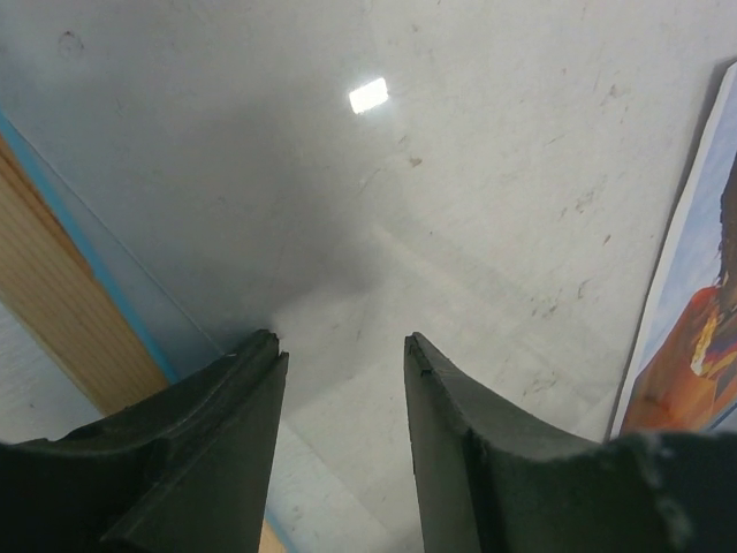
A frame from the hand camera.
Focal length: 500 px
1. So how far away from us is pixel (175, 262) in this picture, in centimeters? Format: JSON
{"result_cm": 12.3}
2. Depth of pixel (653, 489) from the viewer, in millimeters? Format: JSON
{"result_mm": 31}
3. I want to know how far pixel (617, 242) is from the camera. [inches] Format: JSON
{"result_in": 9.6}
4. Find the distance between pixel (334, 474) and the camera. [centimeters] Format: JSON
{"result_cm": 20.3}
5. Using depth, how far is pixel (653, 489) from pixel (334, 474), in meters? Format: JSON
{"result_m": 0.188}
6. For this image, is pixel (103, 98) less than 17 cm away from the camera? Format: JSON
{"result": true}
